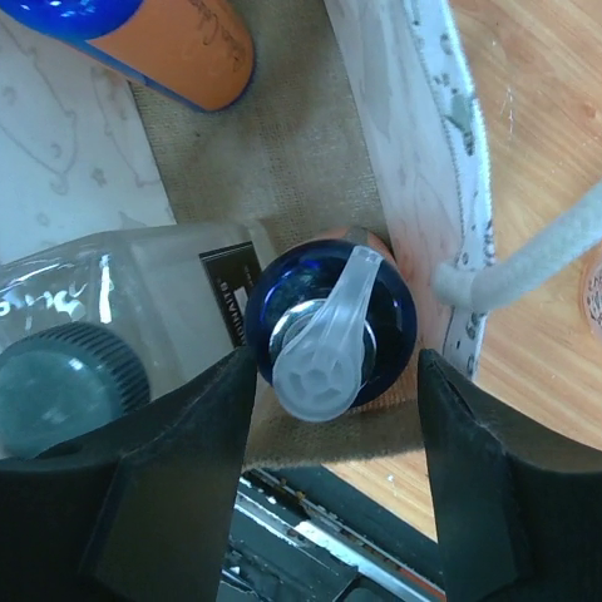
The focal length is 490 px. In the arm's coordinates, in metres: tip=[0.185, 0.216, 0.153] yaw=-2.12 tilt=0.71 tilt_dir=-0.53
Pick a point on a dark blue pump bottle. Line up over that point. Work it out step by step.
Dark blue pump bottle: pixel (327, 320)
Going straight down, the gripper lands at: (335, 361)
Gap right in the image: about -0.001 m
Gap up in the image: about 0.018 m
Image right, in the arm's axes = (cos(yaw), sin(yaw)) = (cos(-2.12), sin(-2.12)) = (-0.522, -0.853)
Image up, in the arm's axes = (-sin(yaw), cos(yaw)) = (0.853, -0.522)
Move = gap right * image right + gap up * image up = -0.001 * (-0.522, -0.853) + 0.018 * (0.853, -0.522) = (0.016, -0.009) m
Goal = tip + move = (0.185, 0.216) + (0.016, -0.009) = (0.201, 0.207) m
Length of the move = sqrt(0.016^2 + (-0.009)^2) = 0.018 m
Lined up before the move (within 0.02 m)? 0.018 < 0.02, so yes
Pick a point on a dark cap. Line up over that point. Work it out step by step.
Dark cap: pixel (52, 394)
Going straight down, the gripper lands at: (335, 361)
Gap right in the image: about -0.061 m
Gap up in the image: about 0.005 m (measured in the arm's xy plane; from this camera angle, the point appears below the landing spot)
Image right, in the arm's axes = (cos(yaw), sin(yaw)) = (cos(-2.12), sin(-2.12)) = (-0.522, -0.853)
Image up, in the arm's axes = (-sin(yaw), cos(yaw)) = (0.853, -0.522)
Move = gap right * image right + gap up * image up = -0.061 * (-0.522, -0.853) + 0.005 * (0.853, -0.522) = (0.036, 0.049) m
Goal = tip + move = (0.185, 0.216) + (0.036, 0.049) = (0.221, 0.265) m
Length of the move = sqrt(0.036^2 + 0.049^2) = 0.061 m
Lined up before the move (within 0.02 m)? 0.061 >= 0.02, so no
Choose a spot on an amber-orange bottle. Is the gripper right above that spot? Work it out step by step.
Amber-orange bottle: pixel (164, 44)
Going straight down, the gripper lands at: (335, 361)
Gap right in the image: about -0.063 m
Gap up in the image: about 0.105 m
Image right, in the arm's axes = (cos(yaw), sin(yaw)) = (cos(-2.12), sin(-2.12)) = (-0.522, -0.853)
Image up, in the arm's axes = (-sin(yaw), cos(yaw)) = (0.853, -0.522)
Move = gap right * image right + gap up * image up = -0.063 * (-0.522, -0.853) + 0.105 * (0.853, -0.522) = (0.122, -0.001) m
Goal = tip + move = (0.185, 0.216) + (0.122, -0.001) = (0.307, 0.215) m
Length of the move = sqrt(0.122^2 + (-0.001)^2) = 0.122 m
Lined up (within 0.02 m)? 0.122 >= 0.02, so no
